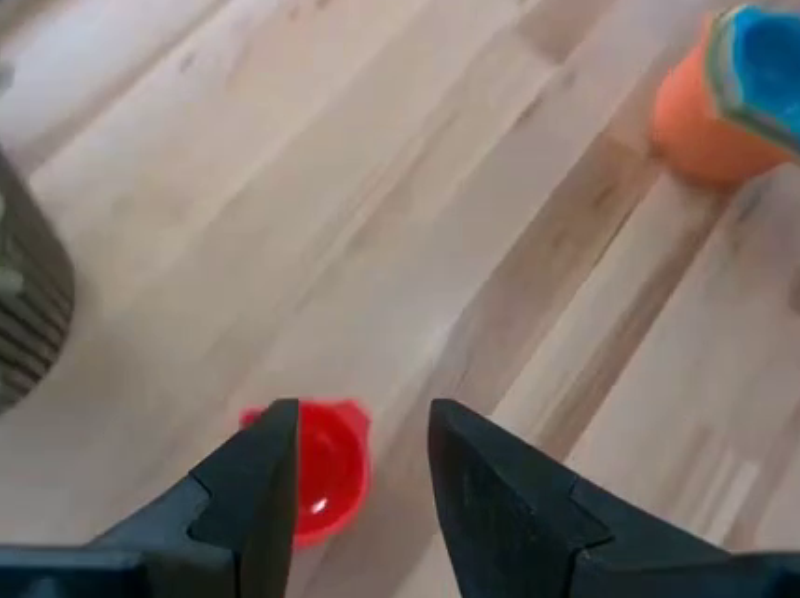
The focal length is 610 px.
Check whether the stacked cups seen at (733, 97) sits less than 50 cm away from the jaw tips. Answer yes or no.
Yes.
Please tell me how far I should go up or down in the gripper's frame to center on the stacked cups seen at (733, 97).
6.0 cm up.
